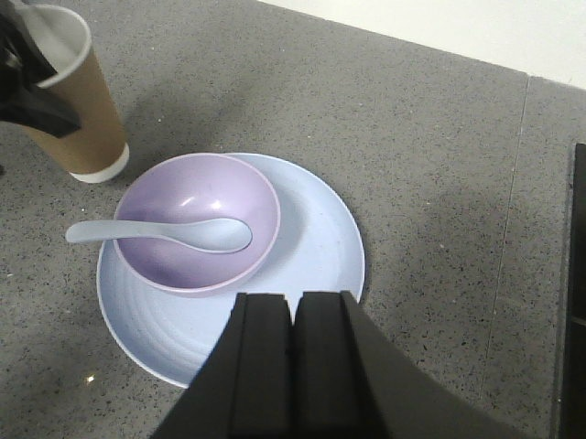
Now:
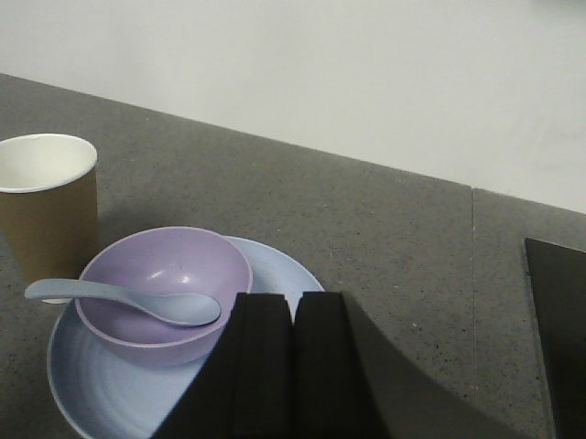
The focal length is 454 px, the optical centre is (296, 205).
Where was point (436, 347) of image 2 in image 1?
[460, 270]
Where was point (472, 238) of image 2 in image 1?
[518, 142]
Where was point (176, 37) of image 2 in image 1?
out of view
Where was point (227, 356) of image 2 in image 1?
on the gripper
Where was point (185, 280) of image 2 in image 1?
[216, 205]
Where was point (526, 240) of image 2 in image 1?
[578, 145]
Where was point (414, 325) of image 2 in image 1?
[441, 246]
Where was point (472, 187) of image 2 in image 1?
[529, 75]
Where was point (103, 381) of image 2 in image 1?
[149, 305]
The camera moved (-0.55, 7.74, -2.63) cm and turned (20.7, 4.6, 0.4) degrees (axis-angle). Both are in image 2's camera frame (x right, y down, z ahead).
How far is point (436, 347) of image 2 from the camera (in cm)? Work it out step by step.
In image 1: (460, 270)
Lens distortion: small
Corrected for the turn = (460, 270) rotated by (-20.7, -4.6, -0.4) degrees = (439, 449)
Disparity in y = 449 - 347 = 102 px
Pixels from centre = 449 - 205 = 244 px
Depth = (focal length * move down - pixels from centre * move ahead) / disparity = (454 * 7.74 - 244 * (-2.63)) / 102 = (3513.96 - (-641.72)) / 102 = 4155.68 / 102 = 40.7 cm
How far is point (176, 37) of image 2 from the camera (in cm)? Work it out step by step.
In image 1: out of view, so can't triangulate
Depth ~ 67.1 cm
